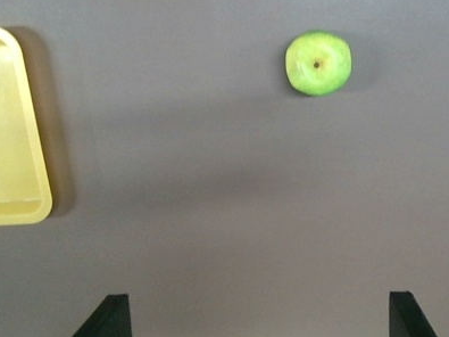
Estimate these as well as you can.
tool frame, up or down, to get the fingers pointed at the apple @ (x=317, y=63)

up

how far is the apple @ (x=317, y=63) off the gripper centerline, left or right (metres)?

0.046 m to the right

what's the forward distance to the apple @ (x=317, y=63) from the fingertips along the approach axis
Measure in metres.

0.341 m

